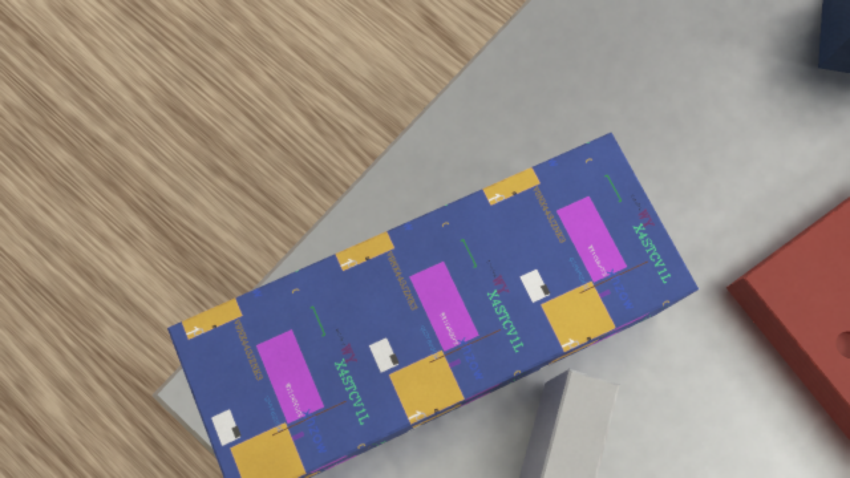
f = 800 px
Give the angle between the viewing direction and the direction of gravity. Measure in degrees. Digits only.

15

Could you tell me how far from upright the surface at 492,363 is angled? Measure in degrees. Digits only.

90

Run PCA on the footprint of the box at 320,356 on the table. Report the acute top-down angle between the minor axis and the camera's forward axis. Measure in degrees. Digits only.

25

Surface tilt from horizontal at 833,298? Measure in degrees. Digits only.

0

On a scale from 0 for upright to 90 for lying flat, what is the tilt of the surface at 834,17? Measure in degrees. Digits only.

0

